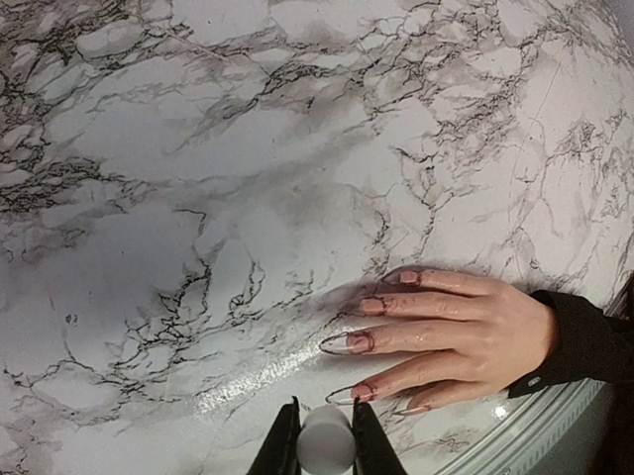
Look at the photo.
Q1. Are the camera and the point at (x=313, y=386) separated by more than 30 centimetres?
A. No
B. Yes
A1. A

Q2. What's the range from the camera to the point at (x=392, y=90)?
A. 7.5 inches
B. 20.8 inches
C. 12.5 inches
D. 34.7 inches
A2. A

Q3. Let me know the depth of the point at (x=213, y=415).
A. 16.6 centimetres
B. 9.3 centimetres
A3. A

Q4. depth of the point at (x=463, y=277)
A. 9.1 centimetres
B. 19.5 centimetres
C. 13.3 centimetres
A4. B

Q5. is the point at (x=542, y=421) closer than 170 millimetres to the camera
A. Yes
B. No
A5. B

